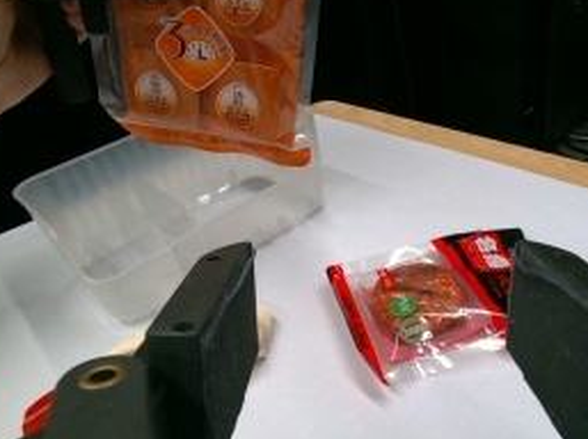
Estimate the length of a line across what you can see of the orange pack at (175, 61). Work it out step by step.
Real span ≈ 16.9 cm
Endpoints: (94, 58), (311, 68)
Span in the image = √((311 − 94)² + (68 − 58)²) = 217 px
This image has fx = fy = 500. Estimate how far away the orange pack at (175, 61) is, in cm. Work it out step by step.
Distance = focal length × real span / span in the image = 500 × 16.9 / 217 = 38.9 cm
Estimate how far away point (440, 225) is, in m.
0.421
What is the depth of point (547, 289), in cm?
8.6
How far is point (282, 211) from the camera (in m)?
0.437
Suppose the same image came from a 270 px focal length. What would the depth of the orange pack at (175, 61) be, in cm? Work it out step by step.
Distance = focal length × real span / span in the image = 270 × 16.9 / 217 = 21.0 cm
